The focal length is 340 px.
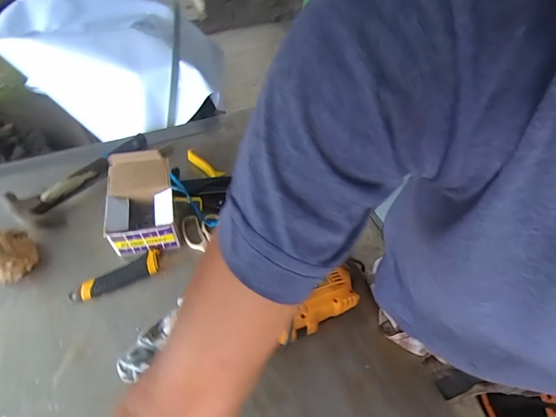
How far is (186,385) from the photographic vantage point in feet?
0.67

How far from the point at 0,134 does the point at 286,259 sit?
6.617 feet

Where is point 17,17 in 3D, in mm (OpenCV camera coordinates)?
(-846, -618, 1058)

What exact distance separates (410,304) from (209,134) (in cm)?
59.6

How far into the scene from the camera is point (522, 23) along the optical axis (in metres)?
0.13

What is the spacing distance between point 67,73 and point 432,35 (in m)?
1.12

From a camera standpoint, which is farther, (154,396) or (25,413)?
(25,413)

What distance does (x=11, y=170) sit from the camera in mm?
669

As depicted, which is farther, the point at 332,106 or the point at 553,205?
the point at 553,205

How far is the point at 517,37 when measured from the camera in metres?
0.13

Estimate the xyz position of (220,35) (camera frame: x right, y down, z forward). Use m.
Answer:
(-0.411, -1.217, 2.348)

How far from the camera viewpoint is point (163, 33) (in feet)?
3.51

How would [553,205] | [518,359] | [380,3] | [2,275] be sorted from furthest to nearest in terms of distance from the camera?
[2,275] > [518,359] > [553,205] > [380,3]

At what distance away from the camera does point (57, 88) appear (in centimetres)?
99.3

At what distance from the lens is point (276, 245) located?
0.17 meters

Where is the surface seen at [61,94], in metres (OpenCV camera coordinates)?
(-0.662, -0.347, 0.999)

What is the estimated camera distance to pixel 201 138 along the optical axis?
0.80 meters

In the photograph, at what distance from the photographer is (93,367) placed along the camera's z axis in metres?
0.50

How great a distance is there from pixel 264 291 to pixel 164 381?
0.309ft

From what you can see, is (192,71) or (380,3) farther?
(192,71)

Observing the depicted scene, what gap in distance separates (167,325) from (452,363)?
0.39 metres

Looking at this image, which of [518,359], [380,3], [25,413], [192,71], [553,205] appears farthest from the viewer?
[192,71]

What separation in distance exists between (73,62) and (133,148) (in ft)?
1.43
